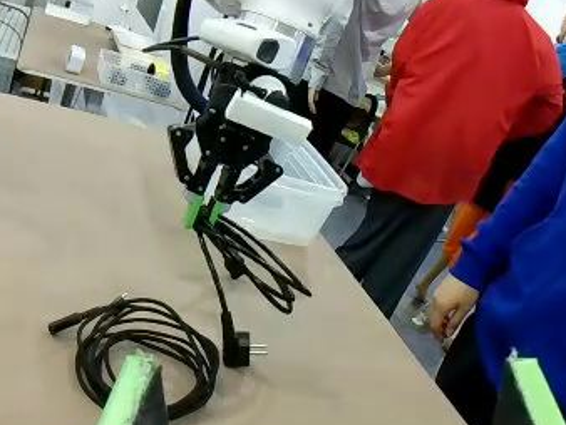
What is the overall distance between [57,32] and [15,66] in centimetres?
62.8

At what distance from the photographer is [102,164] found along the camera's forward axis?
0.968 m

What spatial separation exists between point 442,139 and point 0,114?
1351 millimetres

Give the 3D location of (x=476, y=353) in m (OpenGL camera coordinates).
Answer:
(0.332, -0.244, -0.997)

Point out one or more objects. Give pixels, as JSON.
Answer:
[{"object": "held cable", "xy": [260, 263]}, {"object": "bin", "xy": [283, 196]}]

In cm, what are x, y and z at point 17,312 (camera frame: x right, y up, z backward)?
(-26.8, -9.9, -57.0)

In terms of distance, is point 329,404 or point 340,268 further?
point 340,268

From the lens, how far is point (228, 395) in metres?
0.587

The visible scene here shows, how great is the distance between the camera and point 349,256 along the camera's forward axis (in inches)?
85.62

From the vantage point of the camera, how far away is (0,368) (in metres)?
0.493

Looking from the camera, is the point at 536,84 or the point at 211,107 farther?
the point at 536,84

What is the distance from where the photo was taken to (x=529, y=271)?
878 millimetres

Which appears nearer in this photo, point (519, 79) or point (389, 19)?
point (519, 79)

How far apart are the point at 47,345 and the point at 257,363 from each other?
8.95 inches

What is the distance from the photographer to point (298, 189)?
2.972ft

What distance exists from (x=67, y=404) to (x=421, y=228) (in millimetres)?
1698

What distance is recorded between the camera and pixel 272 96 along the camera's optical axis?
1.784ft

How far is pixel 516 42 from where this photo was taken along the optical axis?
1.802 metres
